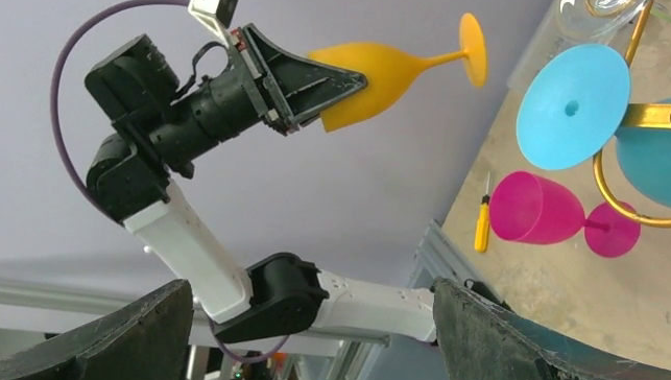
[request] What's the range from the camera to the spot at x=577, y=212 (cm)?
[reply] ~53.6 centimetres
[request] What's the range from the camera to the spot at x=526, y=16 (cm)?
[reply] ~81.3 centimetres
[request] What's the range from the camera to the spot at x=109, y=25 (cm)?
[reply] ~66.4 centimetres
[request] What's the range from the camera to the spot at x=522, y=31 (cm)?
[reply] ~82.4 centimetres
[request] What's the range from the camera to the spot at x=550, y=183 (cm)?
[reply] ~52.2 centimetres
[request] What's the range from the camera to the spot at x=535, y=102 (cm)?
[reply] ~30.0 centimetres
